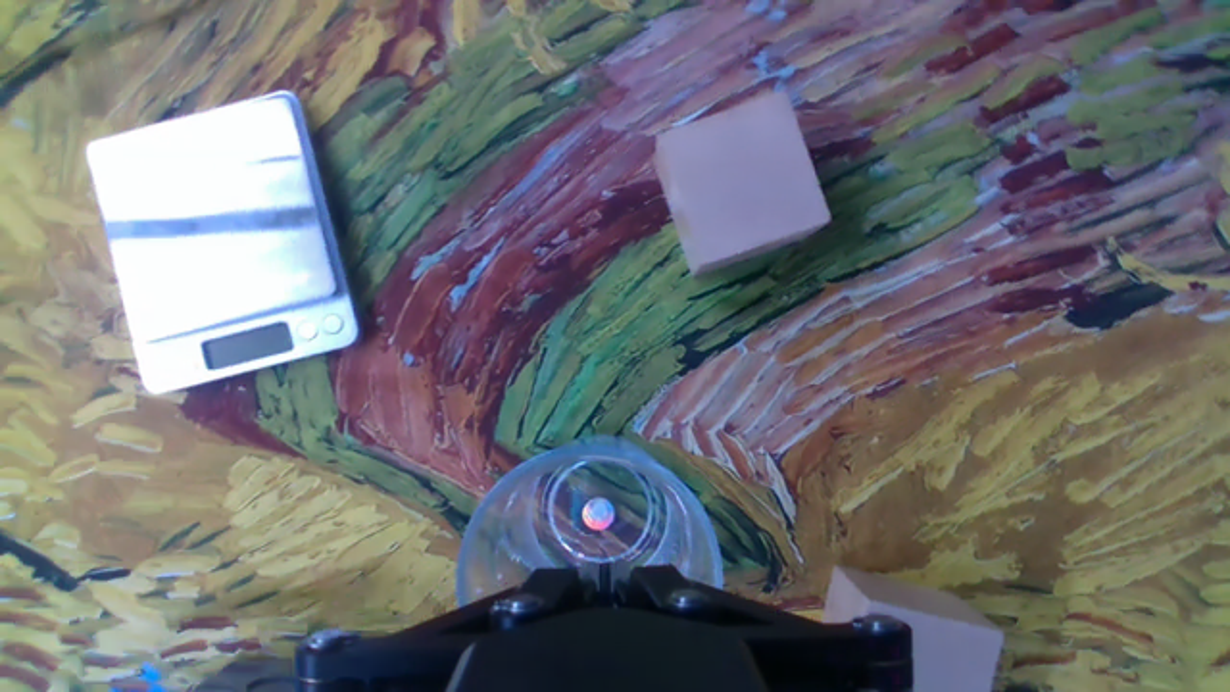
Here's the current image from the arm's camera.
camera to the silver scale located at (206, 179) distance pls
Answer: It's roughly 42 cm from the lens.
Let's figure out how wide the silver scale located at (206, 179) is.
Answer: Close to 10 cm.
